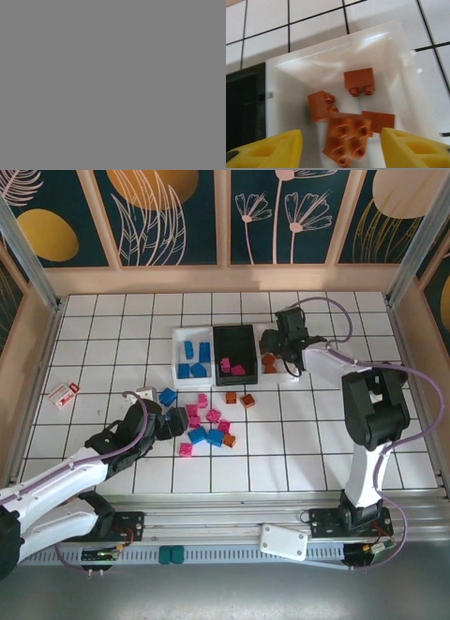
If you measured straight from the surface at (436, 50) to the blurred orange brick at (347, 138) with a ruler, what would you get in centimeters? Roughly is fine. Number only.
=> 15
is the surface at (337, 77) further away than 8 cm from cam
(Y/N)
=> Y
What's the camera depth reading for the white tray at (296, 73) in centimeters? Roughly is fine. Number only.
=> 14
